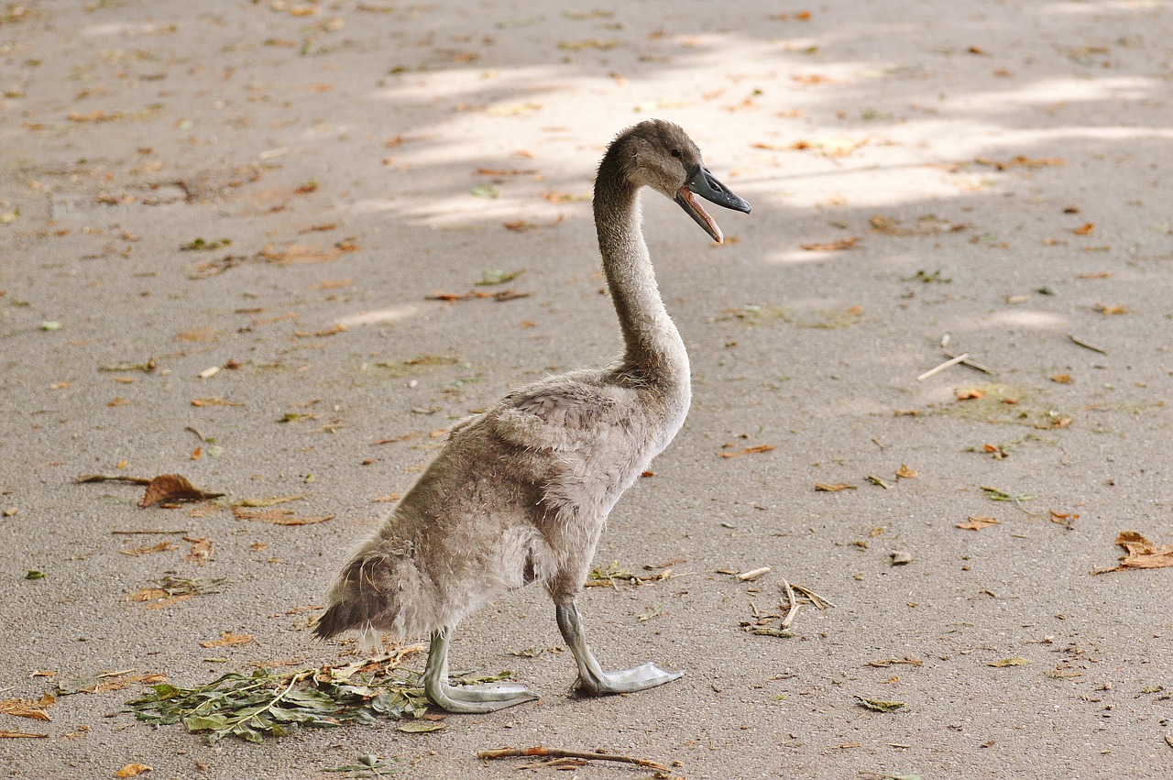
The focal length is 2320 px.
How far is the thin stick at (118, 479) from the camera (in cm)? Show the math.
Opposite edges: (75, 478), (152, 481)
Real span ~ 35.7 cm
Span in pixels = sqrt((152 - 75)**2 + (481 - 478)**2) = 77 px
Depth = focal length * real span / span in pixels = 2320 * 35.7 / 77 = 1075.6 cm
